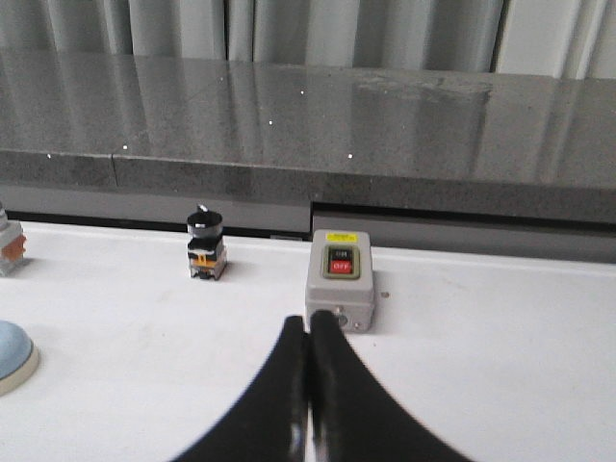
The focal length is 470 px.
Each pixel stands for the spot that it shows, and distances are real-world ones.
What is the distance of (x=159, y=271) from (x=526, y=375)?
13.94 inches

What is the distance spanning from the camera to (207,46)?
1.066 meters

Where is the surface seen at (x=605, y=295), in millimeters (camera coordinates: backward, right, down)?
(-481, 303, 76)

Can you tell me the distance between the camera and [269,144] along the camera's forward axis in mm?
575

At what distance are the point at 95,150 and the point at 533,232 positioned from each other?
0.496 metres

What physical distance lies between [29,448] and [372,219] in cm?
37.8

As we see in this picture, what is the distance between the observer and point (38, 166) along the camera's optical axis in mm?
537

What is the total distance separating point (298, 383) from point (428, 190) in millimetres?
442

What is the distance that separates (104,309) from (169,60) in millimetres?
756

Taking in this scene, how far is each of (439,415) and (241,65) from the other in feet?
2.805

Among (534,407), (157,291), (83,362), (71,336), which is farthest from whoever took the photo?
(157,291)

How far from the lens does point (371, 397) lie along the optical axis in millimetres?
76

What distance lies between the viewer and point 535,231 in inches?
20.74

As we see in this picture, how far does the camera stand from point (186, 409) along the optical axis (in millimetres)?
346

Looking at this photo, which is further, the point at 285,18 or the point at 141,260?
the point at 285,18

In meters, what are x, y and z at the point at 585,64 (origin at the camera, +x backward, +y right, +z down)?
(-0.983, 0.577, -0.321)

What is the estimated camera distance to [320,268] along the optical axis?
0.423 meters

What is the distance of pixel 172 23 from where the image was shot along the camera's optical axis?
1091mm

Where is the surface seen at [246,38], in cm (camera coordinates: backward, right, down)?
(-105.2, -12.8, -40.2)

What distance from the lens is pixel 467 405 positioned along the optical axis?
35.5 centimetres

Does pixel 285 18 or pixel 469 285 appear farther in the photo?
pixel 285 18

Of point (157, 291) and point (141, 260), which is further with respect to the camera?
point (141, 260)

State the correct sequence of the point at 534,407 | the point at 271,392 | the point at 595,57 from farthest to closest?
the point at 595,57, the point at 534,407, the point at 271,392
